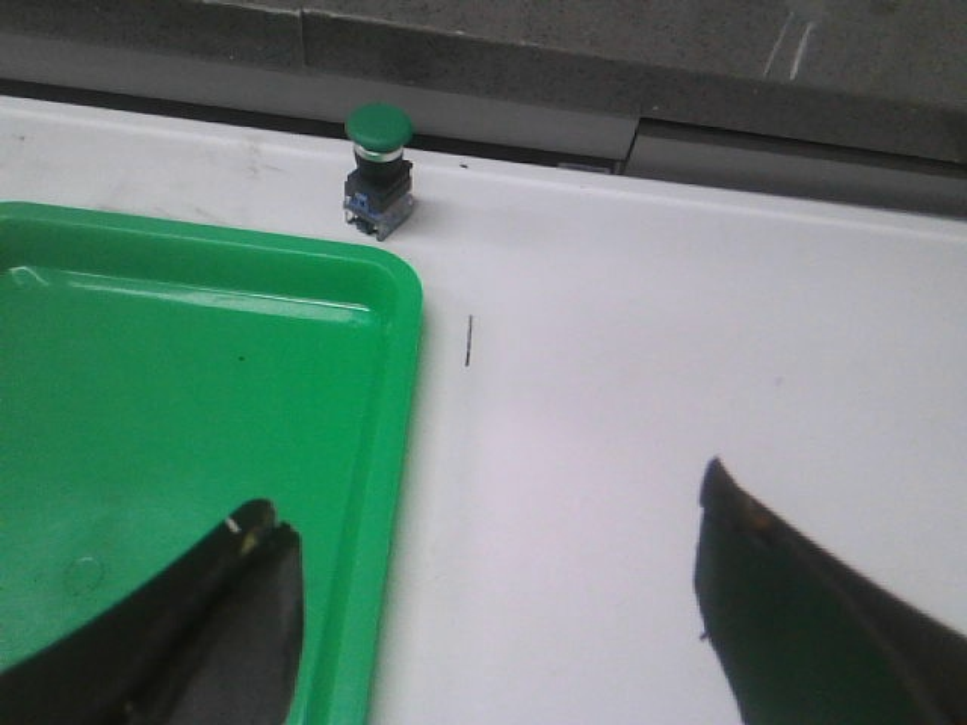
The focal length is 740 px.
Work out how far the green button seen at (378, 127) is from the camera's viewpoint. Estimated at 43 centimeters.
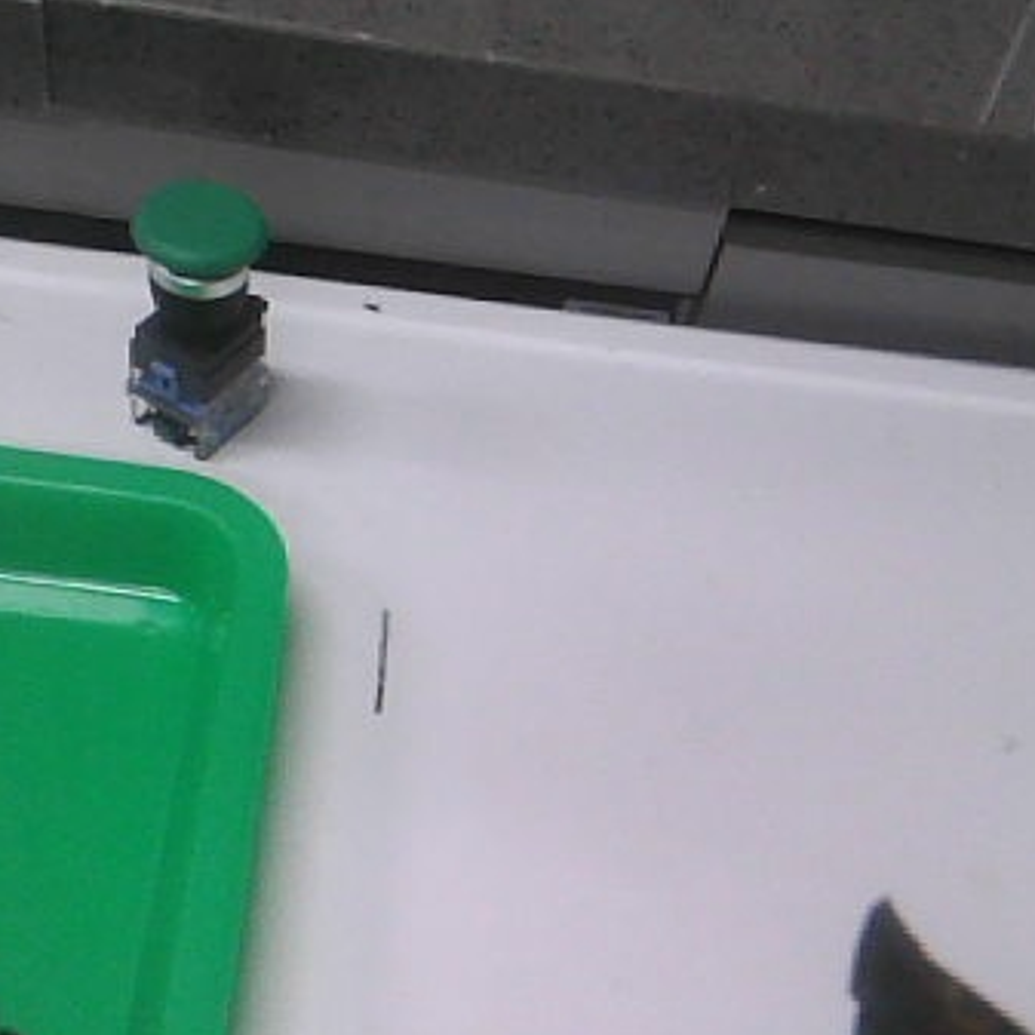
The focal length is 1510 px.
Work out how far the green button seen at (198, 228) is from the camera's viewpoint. Estimated at 43 centimeters.
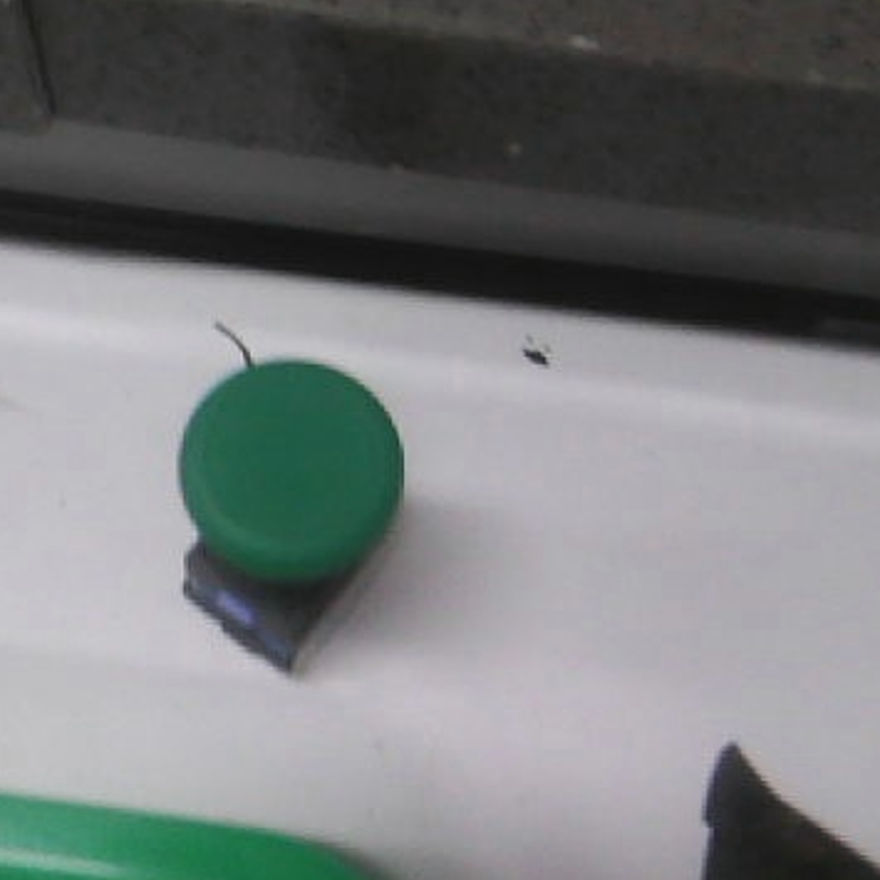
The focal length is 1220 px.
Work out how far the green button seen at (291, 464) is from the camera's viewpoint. Estimated at 20 centimeters.
